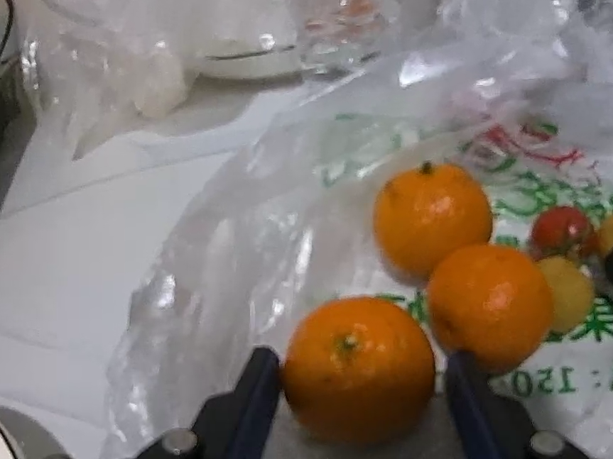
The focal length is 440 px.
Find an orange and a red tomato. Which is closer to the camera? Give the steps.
Orange: pixel (357, 375), depth ≈ 10.5 cm
Red tomato: pixel (562, 231), depth ≈ 14.7 cm
Compare the depths: 10.5 < 14.7
Closer to the camera: orange
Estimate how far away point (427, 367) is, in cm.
11.4
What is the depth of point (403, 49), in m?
0.233
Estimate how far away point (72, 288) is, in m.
0.188
